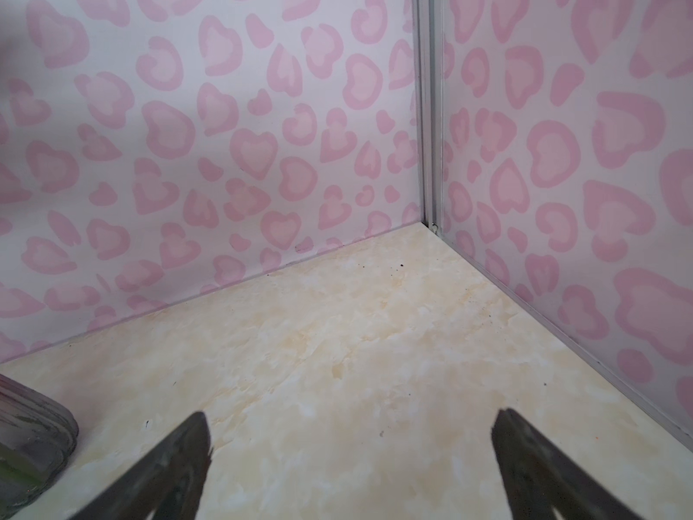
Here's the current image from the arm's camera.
- Range to the surface at (114, 125) in m? A rough figure will do. Reply in plain English.
- Depth: 0.41m.
- Depth of the surface at (294, 429) from the viewer in m? A rough figure will do. Reply in plain English.
- 0.29m or so.
- the surface at (222, 404) or the surface at (168, 476) nearer to camera
Reply in plain English.
- Should be the surface at (168, 476).
- Need depth of the surface at (474, 291) from the camera. I need it in m. A rough figure will do. Reply in plain English.
- 0.40m, roughly.
- Find the distance between the surface at (513, 193) and the camera. I need it in m. A rough figure will do. Reply in plain English.
- 0.40m or so.
- Tell me how far into the scene the surface at (144, 339) sits, measured from the camera. I need it in m. A rough figure will do. Reply in plain English.
- Roughly 0.45m from the viewpoint.
- For the log: distance between the surface at (168, 476) and the surface at (474, 291) in m? A rough figure will do. Reply in plain English.
- I get 0.39m.
